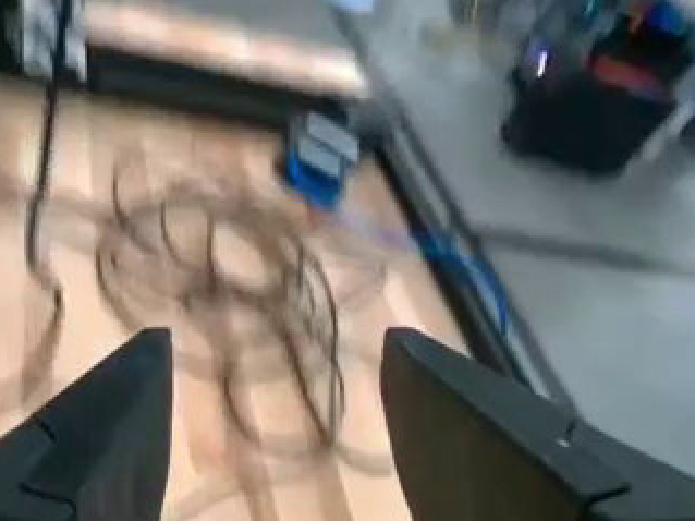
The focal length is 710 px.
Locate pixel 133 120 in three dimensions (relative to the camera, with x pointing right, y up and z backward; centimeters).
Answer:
(-17.4, 11.4, -54.9)

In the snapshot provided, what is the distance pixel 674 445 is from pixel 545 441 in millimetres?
2139

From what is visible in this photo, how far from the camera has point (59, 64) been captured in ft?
1.663

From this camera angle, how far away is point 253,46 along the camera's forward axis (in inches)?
29.16

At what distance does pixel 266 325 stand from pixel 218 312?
0.033m

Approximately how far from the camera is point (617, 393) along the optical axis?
205.8 cm

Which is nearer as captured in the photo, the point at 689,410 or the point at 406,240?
the point at 406,240

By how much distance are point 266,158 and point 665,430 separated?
5.826 ft

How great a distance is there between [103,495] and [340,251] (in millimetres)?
492

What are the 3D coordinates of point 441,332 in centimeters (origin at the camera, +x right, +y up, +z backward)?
(6.5, -5.2, -54.0)

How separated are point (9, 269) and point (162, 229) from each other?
4.52 inches

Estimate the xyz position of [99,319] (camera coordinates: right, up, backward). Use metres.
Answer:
(-0.147, -0.035, -0.398)

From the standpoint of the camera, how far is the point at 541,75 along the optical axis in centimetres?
287.0

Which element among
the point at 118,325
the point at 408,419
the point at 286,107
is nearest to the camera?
the point at 408,419

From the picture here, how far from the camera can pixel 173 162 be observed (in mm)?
536

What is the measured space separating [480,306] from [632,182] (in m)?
2.858

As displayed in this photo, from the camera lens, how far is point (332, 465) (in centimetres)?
40.6

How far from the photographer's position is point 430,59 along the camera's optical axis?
324.1 centimetres

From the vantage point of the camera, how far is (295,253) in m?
0.524

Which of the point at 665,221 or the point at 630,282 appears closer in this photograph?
the point at 630,282

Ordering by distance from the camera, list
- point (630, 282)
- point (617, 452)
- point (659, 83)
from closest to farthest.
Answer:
point (617, 452) < point (630, 282) < point (659, 83)

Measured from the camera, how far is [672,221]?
305.8 centimetres

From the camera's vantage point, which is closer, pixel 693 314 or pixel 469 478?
pixel 469 478
